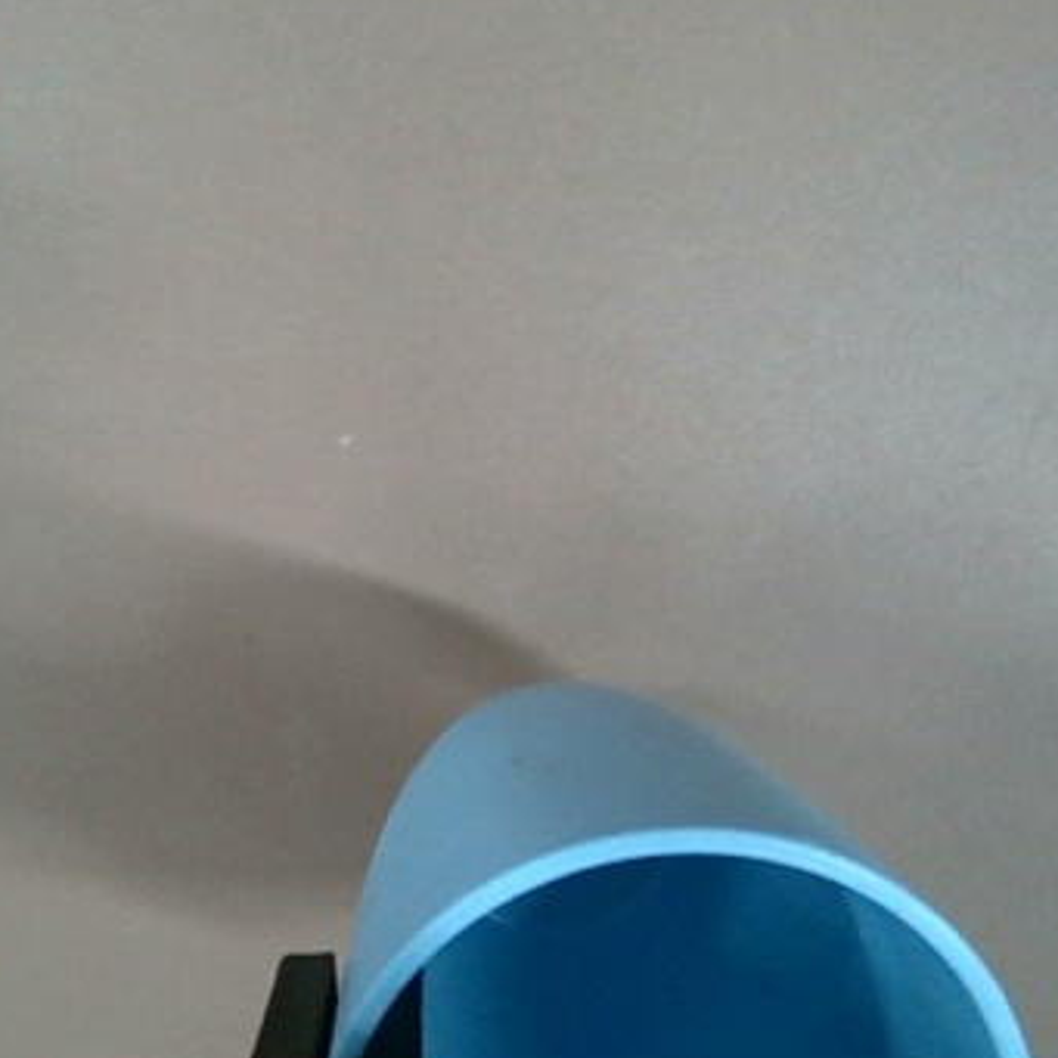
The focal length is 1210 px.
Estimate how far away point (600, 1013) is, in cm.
20.6
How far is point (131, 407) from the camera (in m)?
0.221
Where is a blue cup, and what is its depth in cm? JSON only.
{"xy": [721, 1013], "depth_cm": 19.3}
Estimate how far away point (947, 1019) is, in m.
0.138
